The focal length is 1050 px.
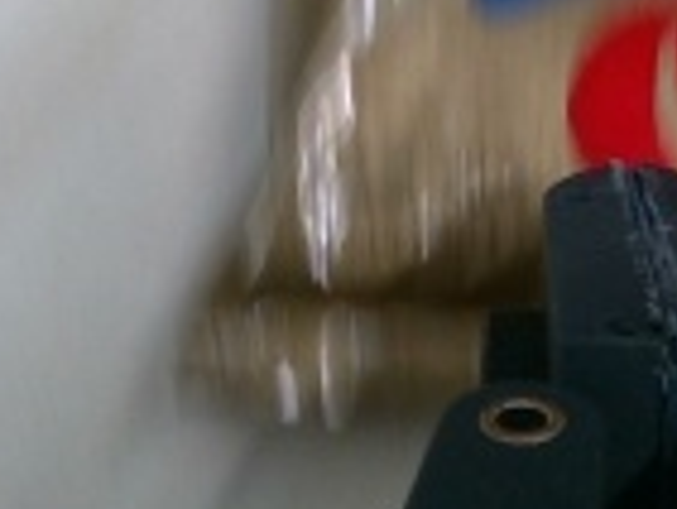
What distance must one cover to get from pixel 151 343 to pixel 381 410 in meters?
0.03

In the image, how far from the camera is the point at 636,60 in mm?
122

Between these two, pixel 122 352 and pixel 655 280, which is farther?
pixel 122 352

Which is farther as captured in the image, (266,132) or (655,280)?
(266,132)

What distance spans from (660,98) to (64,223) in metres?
0.08

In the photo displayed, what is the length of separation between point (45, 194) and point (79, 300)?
15 millimetres

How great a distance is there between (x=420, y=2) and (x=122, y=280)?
0.168ft

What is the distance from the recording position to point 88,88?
0.485 ft

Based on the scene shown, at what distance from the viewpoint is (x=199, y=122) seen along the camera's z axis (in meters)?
0.15

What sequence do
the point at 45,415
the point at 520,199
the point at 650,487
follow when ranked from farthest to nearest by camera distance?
the point at 45,415, the point at 520,199, the point at 650,487

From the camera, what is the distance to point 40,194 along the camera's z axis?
0.470ft

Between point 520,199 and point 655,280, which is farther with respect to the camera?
point 520,199

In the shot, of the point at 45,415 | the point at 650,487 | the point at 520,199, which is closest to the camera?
the point at 650,487

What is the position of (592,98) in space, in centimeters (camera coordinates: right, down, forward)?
(3.1, -1.9, 12.1)

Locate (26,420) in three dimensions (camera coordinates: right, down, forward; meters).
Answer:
(-0.036, 0.019, 0.134)

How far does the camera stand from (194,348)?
0.447 feet

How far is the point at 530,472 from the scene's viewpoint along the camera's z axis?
0.06 meters

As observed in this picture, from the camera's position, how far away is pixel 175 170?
0.14 meters

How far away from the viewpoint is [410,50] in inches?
5.08

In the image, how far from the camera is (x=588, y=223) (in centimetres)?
8.7

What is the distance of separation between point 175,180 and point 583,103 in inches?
2.18

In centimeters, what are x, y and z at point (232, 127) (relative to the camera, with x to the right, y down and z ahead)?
(-1.4, -1.7, 14.5)

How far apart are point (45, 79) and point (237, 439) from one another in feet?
0.18
